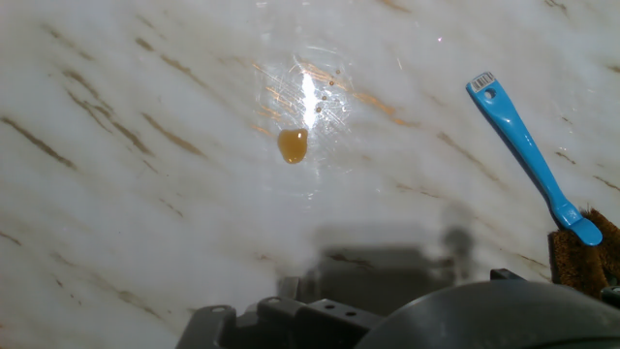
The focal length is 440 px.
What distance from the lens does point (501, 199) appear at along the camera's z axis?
1.395 ft

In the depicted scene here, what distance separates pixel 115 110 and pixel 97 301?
188 millimetres

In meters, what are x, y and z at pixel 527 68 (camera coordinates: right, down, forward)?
(0.202, -0.103, 0.422)

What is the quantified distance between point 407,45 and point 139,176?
28.8 centimetres

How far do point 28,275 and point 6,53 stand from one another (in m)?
0.217

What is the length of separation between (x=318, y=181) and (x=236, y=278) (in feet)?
0.405

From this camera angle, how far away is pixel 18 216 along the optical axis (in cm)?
42.8

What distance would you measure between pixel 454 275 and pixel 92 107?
1.270 ft

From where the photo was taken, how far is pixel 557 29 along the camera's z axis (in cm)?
42.0

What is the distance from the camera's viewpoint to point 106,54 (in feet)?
1.391

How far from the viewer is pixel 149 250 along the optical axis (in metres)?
0.428

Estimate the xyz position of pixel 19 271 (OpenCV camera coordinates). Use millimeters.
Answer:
(-290, 94, 430)

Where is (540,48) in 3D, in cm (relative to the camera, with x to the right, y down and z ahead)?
(21.4, -12.2, 42.1)

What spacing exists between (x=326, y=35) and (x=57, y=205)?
1.012 ft

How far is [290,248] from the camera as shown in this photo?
0.427 metres

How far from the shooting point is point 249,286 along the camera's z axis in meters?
0.428

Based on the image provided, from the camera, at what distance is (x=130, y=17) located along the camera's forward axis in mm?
423

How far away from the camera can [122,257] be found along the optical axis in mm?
428
